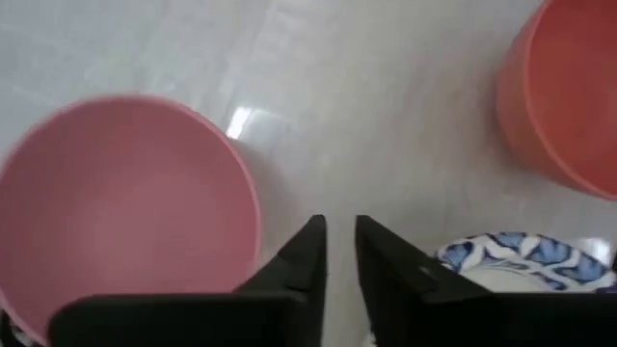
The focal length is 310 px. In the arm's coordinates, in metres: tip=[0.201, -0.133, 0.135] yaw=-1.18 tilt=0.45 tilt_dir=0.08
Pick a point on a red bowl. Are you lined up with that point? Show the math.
Red bowl: pixel (564, 100)
Where the gripper would land: (300, 214)
Offset right in the picture ~ 0.204 m
Offset up in the picture ~ 0.087 m
Picture right, in the arm's axes = (cos(yaw), sin(yaw)) = (cos(-1.18), sin(-1.18)) = (0.381, -0.925)
Picture up, in the arm's axes = (-sin(yaw), cos(yaw)) = (0.925, 0.381)
Move = offset right * picture right + offset up * picture up = 0.204 * (0.381, -0.925) + 0.087 * (0.925, 0.381) = (0.158, -0.156) m
Goal = tip + move = (0.201, -0.133) + (0.158, -0.156) = (0.359, -0.289) m
Length of the move = sqrt(0.158**2 + (-0.156)**2) = 0.222 m
Lined up (within 0.02 m)? 0.222 >= 0.02, so no
